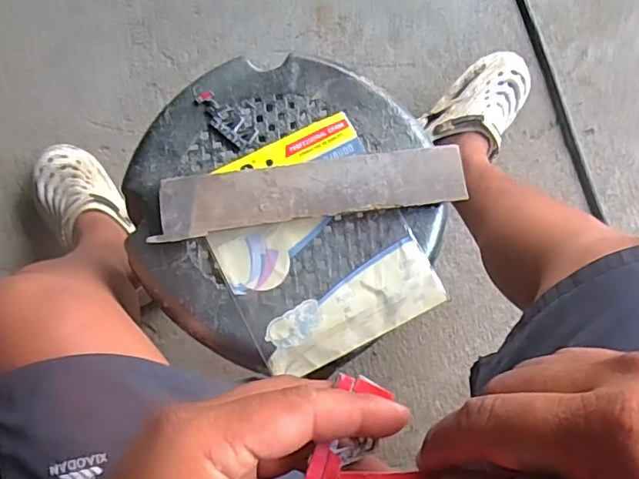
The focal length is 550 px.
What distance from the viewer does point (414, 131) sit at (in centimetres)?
56.1

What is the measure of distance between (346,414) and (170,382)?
0.26m

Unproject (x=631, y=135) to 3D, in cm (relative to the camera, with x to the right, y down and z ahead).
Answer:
(57.3, -19.1, 100.5)

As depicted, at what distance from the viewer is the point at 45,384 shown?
15.05 inches

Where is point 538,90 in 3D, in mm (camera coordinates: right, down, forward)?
(410, -279, 1027)

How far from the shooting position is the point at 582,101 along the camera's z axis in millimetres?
1016

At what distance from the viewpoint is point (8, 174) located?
994mm

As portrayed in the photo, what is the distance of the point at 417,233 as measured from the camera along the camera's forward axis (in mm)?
535

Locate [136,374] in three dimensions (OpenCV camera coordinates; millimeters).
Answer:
(-138, 102, 415)

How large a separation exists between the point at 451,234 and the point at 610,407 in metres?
0.81

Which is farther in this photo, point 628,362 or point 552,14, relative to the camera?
point 552,14

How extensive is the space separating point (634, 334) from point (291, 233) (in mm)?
308

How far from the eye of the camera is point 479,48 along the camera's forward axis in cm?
104.8

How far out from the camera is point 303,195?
0.52 meters

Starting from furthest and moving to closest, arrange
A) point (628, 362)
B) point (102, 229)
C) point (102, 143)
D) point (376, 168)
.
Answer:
1. point (102, 143)
2. point (102, 229)
3. point (376, 168)
4. point (628, 362)

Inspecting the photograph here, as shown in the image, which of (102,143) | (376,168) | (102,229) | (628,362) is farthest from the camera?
(102,143)

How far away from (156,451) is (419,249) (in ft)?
1.23

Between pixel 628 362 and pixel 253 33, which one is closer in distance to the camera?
pixel 628 362

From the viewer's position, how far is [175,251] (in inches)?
20.79

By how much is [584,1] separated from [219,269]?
961 mm

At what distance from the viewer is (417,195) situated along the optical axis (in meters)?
0.53

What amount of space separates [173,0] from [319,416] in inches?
41.36

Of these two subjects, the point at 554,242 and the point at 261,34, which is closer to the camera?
the point at 554,242
